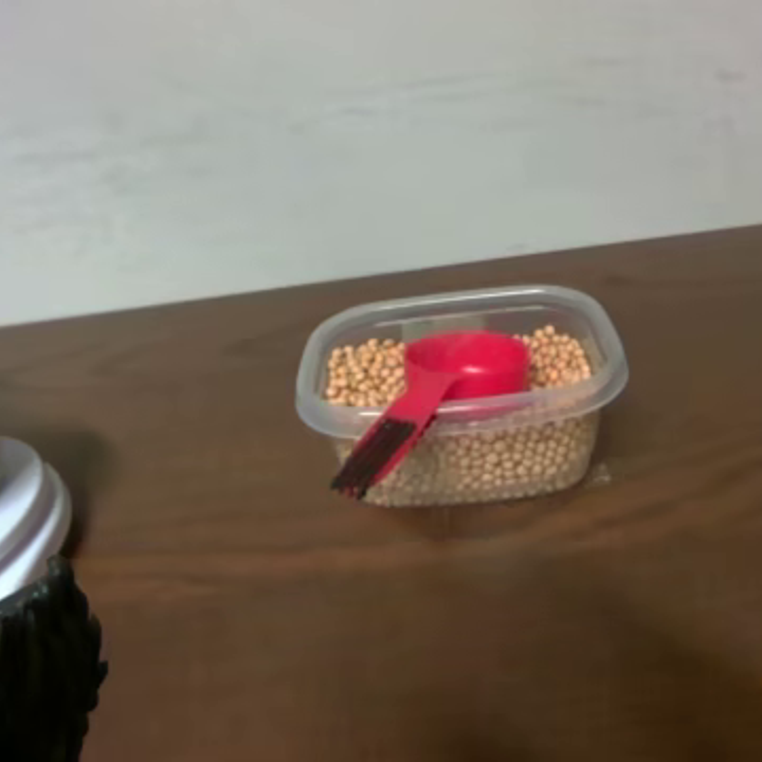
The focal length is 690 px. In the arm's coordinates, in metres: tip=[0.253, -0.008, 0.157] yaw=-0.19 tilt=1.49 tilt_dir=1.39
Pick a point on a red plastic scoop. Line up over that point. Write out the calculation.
Red plastic scoop: at (479, 377)
Spot straight below the gripper: below the image
Gap right in the image ≈ 0.018 m
Gap up in the image ≈ 0.214 m
Image right, in the arm's axes = (cos(yaw), sin(yaw)) = (cos(-0.19), sin(-0.19)) = (0.982, -0.189)
Image up, in the arm's axes = (-sin(yaw), cos(yaw)) = (0.189, 0.982)
Move = gap right · image right + gap up · image up = 0.018 · (0.982, -0.189) + 0.214 · (0.189, 0.982) = (0.058, 0.207) m
Target = tip + move = (0.253, -0.008) + (0.058, 0.207) = (0.311, 0.199) m
Distance to move = √(0.058² + 0.207²) = 0.215 m
Already lined up (within 0.02 m)? 0.215 ≥ 0.02, so no
